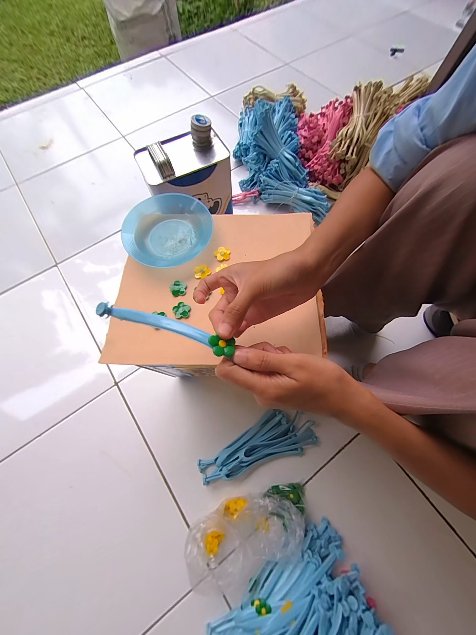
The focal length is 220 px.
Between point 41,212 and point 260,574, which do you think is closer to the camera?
point 260,574

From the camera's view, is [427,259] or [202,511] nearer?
[427,259]

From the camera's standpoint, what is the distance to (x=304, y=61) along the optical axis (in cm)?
98.3

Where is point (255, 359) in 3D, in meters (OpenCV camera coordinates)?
(0.014, 0.034, 0.179)

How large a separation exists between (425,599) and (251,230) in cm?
72.4

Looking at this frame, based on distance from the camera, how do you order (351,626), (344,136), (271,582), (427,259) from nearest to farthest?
(427,259)
(351,626)
(271,582)
(344,136)

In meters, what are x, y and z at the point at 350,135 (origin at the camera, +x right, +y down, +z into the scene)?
(0.278, -0.449, 0.543)

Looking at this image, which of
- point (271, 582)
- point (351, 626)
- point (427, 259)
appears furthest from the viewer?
point (271, 582)

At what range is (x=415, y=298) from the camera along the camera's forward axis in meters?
0.288

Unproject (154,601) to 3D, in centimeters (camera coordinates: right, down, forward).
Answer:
(-15.1, 51.3, 39.7)

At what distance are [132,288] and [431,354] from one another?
367mm

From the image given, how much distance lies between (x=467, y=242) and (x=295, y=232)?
0.191 meters

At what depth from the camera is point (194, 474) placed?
0.440 meters

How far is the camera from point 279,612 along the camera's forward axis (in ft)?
1.049

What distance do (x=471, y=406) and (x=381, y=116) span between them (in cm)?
69.7

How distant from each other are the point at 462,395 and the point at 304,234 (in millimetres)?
256

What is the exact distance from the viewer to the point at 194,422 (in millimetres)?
492

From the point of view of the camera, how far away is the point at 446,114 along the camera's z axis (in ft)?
0.625

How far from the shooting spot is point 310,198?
0.598 m

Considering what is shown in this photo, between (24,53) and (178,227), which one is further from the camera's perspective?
(24,53)

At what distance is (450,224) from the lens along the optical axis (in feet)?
0.649

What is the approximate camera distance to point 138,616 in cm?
38.8

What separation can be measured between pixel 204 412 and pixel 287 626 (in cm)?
32.4
